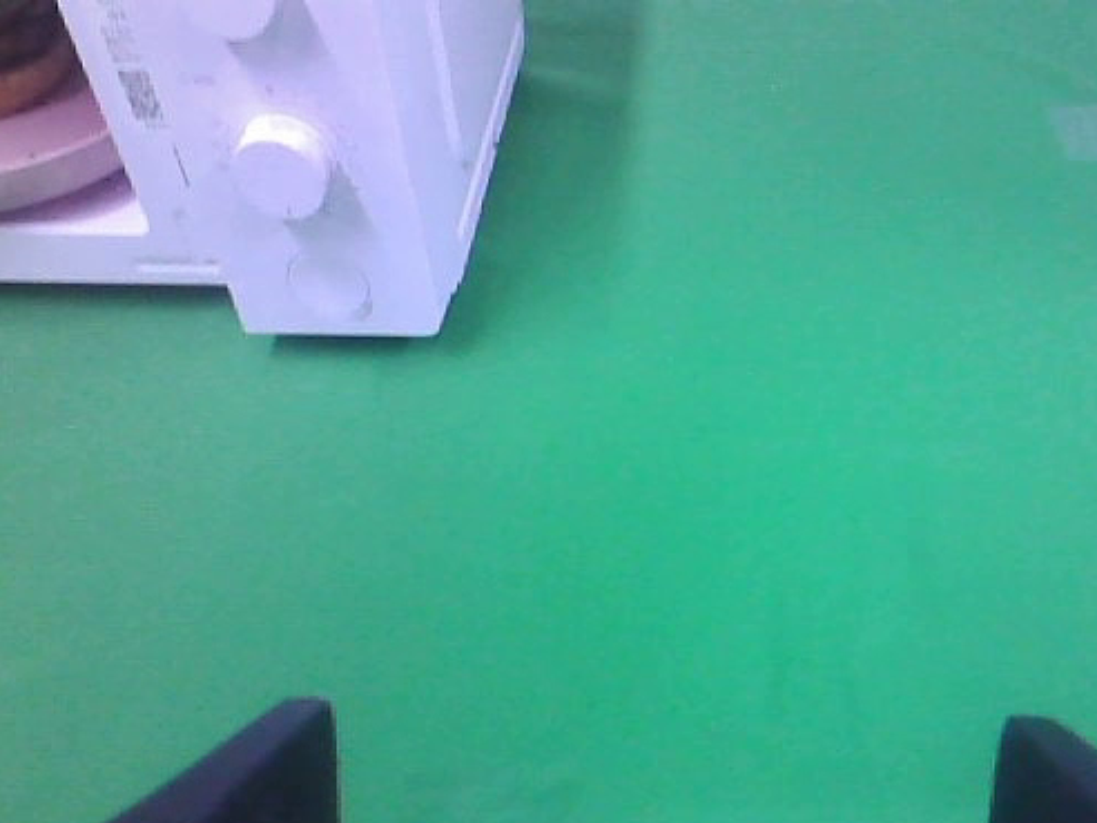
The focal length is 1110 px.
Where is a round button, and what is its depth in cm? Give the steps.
Location: (282, 166)
Opposite edges: (261, 211), (304, 123)
Size in the image = √((304 − 261)² + (211 − 123)²) = 98 px
Real size ≈ 3.9 cm
Distance from the camera = focal length × real size ÷ size in the image = 1110 × 3.9 ÷ 98 = 44.2 cm
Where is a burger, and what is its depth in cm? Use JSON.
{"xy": [18, 54], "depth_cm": 53.2}
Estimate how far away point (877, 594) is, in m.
0.440
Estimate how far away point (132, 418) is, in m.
0.503
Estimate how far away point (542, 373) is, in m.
0.519
